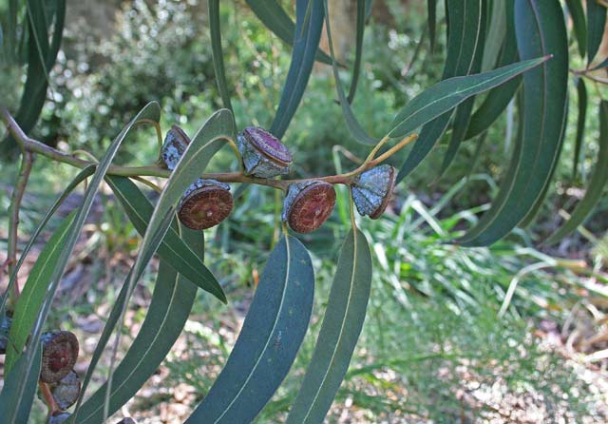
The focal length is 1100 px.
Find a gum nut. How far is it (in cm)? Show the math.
Location: (263, 153)
Edge pixels: (240, 133), (287, 173)
Span in the image = √((287 − 240)² + (173 − 133)²) = 62 px
True span ≈ 2.4 cm
Depth = focal length × true span ÷ span in the image = 1100 × 2.4 ÷ 62 = 42.6 cm
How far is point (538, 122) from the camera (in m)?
0.583
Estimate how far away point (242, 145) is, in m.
0.444
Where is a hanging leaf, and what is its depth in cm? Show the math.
Location: (34, 293)
Edge pixels: (6, 371), (74, 211)
Span in the image = √((74 − 6)² + (371 − 211)²) = 174 px
True span ≈ 7.3 cm
Depth = focal length × true span ÷ span in the image = 1100 × 7.3 ÷ 174 = 46.1 cm
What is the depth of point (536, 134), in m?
0.584
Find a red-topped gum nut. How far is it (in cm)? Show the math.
Location: (205, 204)
Edge pixels: (181, 221), (229, 186)
Span in the image = √((229 − 181)² + (221 − 186)²) = 59 px
True span ≈ 2.4 cm
Depth = focal length × true span ÷ span in the image = 1100 × 2.4 ÷ 59 = 44.7 cm
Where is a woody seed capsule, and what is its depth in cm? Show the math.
Location: (373, 190)
Edge pixels: (362, 214), (386, 164)
Span in the image = √((386 − 362)² + (214 − 164)²) = 55 px
True span ≈ 2.2 cm
Depth = focal length × true span ÷ span in the image = 1100 × 2.2 ÷ 55 = 44.0 cm
